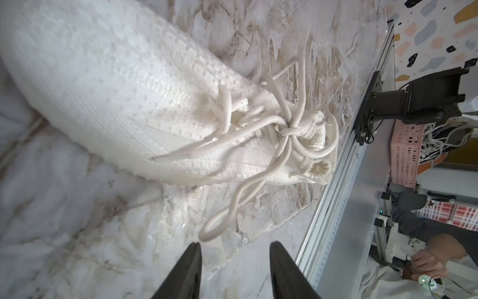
Question: Camera view: the shoe at pixel (x=138, y=94) left or right of the gripper?
Answer: left

Question: What is the distance between the camera and the shoe at pixel (x=138, y=94)?
Answer: 80 millimetres

Question: In the gripper's frame, where vertically is the shoe at pixel (x=138, y=94) compared with the gripper's line of pointing?
Answer: 76 millimetres up

